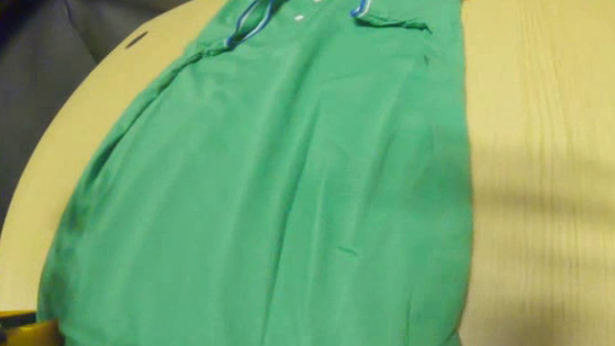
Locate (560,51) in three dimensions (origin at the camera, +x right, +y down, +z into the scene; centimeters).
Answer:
(17.1, -12.2, 20.7)

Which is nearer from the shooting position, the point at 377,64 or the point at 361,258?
the point at 361,258

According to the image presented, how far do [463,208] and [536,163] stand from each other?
0.169 feet

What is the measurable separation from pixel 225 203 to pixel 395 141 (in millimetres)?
100

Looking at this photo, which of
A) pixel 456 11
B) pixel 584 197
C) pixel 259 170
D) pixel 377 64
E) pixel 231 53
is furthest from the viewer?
pixel 231 53

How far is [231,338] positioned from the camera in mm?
149

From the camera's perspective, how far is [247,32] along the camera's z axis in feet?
1.109

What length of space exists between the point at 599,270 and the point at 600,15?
31.1 centimetres

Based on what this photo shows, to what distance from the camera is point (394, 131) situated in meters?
0.188

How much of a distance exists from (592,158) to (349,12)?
25.9 centimetres

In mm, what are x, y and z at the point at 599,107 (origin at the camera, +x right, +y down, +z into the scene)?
(169, -62, 163)

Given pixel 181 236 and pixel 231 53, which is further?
pixel 231 53

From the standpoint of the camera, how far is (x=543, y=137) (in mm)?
161

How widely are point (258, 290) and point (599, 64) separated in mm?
281

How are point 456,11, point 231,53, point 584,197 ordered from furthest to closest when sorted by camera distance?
point 231,53
point 456,11
point 584,197

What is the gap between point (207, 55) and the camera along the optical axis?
0.337m

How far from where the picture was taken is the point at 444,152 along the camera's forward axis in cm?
17.0

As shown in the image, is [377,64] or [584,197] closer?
[584,197]

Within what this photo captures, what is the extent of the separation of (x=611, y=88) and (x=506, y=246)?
0.162m

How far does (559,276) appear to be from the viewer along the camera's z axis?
0.114m

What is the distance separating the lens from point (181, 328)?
0.163 m

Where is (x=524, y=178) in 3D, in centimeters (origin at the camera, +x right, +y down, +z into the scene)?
(10.5, -0.1, 15.0)

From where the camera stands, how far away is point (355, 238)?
156 mm
